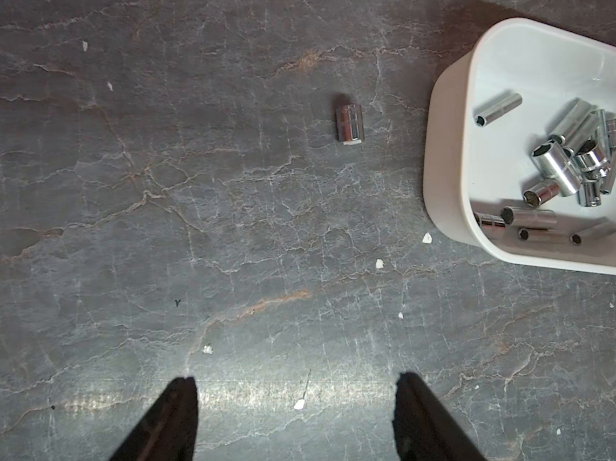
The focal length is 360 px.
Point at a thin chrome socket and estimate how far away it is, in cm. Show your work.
Location: (555, 167)
Edge pixels: (540, 144), (573, 194)
Span in pixels = sqrt((573 - 540)^2 + (194 - 144)^2) = 60 px
Actual span ≈ 5.1 cm
Depth = focal length * actual span / span in pixels = 360 * 5.1 / 60 = 30.6 cm
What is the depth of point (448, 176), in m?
0.258
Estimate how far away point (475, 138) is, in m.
0.319
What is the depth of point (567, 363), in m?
0.340
